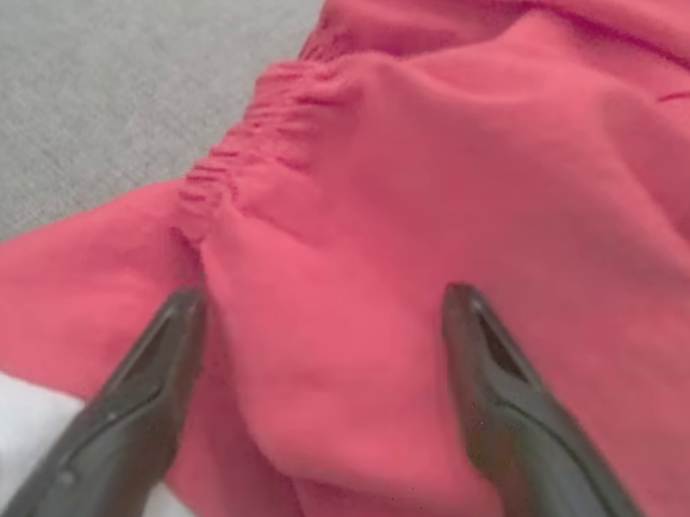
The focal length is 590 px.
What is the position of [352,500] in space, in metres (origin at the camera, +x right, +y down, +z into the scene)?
(0.001, 0.038, 0.093)

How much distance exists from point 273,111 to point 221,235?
0.031 meters

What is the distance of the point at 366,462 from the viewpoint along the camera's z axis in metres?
0.088

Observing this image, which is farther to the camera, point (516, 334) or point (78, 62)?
point (78, 62)

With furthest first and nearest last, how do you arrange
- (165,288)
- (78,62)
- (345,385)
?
(78,62) > (165,288) > (345,385)

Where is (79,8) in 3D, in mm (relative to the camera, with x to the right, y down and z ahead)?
(-87, -82, 187)

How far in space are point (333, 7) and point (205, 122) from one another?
0.048 meters

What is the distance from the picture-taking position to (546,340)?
10.1 centimetres

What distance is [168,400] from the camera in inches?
3.24

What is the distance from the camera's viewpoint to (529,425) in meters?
0.077

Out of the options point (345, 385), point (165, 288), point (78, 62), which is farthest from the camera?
point (78, 62)

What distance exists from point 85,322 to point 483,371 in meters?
0.068

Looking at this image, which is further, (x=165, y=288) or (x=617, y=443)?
(x=165, y=288)

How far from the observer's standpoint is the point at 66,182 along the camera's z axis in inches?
5.66

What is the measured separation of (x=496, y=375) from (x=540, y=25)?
0.294 feet

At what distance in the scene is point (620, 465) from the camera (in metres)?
0.094

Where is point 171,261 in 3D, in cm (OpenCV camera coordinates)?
(-3.6, 0.1, 11.9)

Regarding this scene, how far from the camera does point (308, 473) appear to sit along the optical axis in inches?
3.47

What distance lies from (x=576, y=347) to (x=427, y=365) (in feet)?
0.082

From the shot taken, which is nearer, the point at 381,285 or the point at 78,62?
the point at 381,285

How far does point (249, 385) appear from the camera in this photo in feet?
0.301

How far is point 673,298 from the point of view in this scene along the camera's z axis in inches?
3.83

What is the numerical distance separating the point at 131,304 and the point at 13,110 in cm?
8.4
